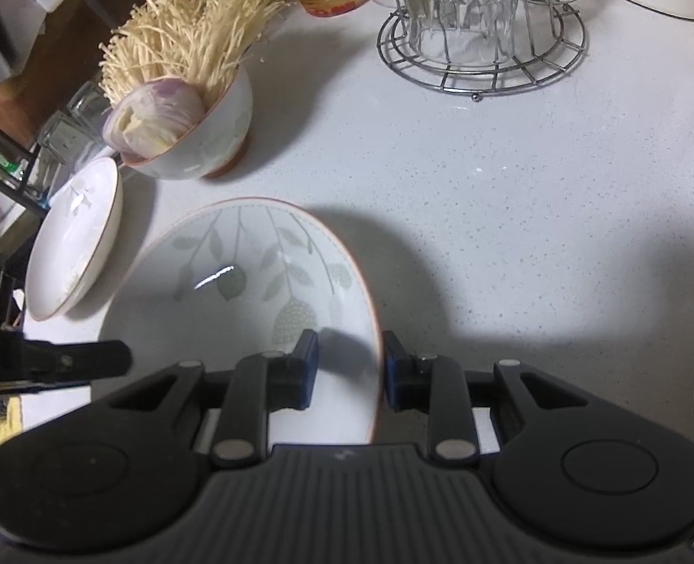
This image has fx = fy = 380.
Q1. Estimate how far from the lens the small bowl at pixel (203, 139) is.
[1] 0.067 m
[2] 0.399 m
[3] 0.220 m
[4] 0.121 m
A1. [3] 0.220 m

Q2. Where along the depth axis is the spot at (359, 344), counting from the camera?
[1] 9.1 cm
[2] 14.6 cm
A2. [2] 14.6 cm

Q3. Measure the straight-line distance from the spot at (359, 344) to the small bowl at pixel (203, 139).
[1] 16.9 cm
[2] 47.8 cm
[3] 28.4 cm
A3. [1] 16.9 cm

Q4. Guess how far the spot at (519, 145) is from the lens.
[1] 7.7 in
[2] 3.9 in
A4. [1] 7.7 in

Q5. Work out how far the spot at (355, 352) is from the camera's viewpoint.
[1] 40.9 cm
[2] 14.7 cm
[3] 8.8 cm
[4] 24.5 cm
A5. [2] 14.7 cm

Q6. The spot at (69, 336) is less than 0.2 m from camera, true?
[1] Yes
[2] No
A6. [2] No

